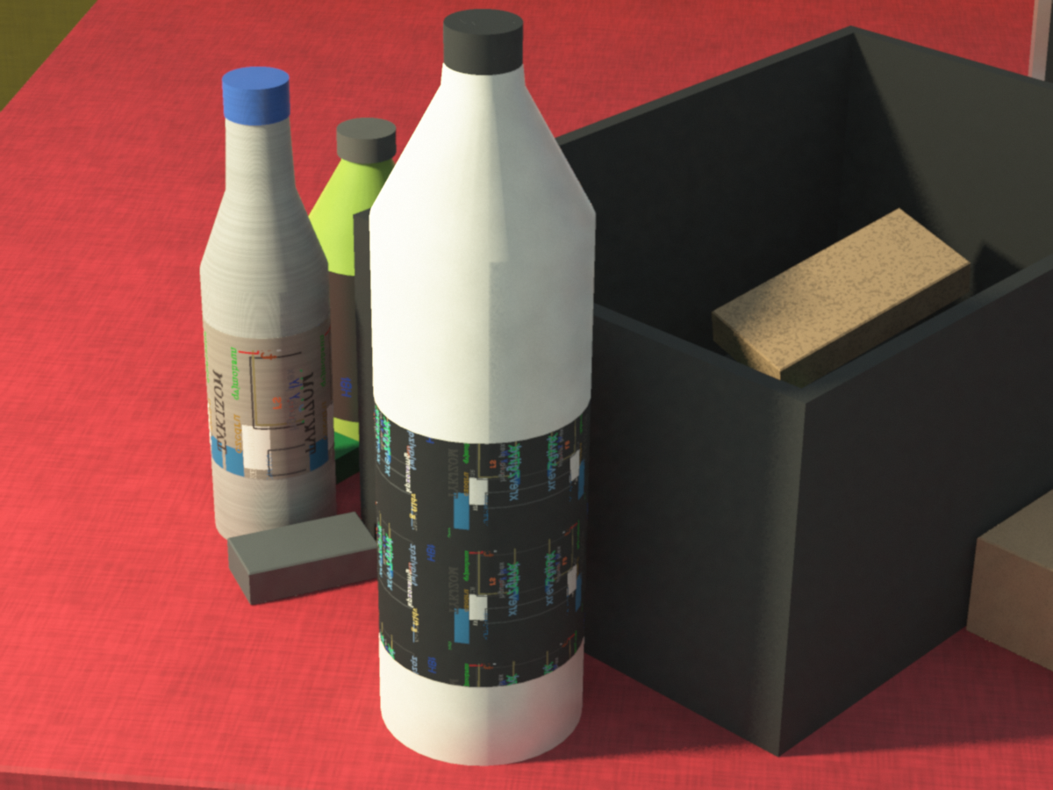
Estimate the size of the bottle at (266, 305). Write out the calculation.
Physical size ≈ 22.3 cm
Endpoints: (253, 66), (279, 526)
Apparent size = sqrt((279 - 253)^2 + (526 - 66)^2) = 461 px
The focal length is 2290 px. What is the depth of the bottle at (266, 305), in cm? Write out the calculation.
Depth = focal length * physical size / apparent size = 2290 * 22.3 / 461 = 110.8 cm
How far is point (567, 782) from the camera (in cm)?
95.2
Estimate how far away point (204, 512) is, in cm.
114.2
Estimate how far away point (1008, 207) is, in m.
1.247
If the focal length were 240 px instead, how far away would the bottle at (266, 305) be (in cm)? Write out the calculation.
Depth = focal length * physical size / apparent size = 240 * 22.3 / 461 = 11.6 cm
